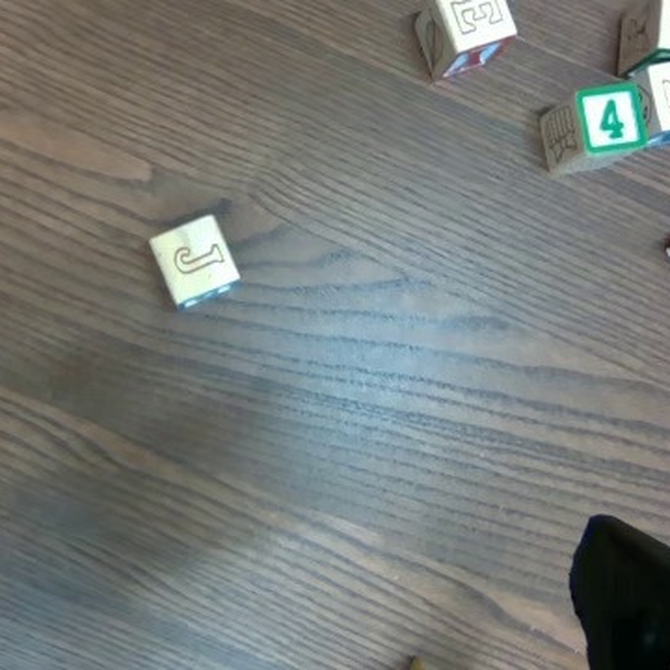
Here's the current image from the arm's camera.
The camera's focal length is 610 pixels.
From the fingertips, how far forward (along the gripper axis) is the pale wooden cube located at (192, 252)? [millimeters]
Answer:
175 mm from the fingertips.
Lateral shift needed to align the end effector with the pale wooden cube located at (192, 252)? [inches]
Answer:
It comes to 0.9 in left.
